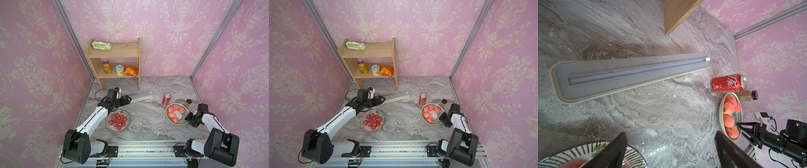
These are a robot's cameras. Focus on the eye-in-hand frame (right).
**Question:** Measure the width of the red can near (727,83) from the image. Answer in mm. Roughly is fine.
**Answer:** 61 millimeters.

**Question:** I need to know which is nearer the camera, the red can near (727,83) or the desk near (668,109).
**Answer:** The desk.

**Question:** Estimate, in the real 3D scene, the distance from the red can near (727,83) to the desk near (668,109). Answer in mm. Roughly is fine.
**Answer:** 246 millimeters.

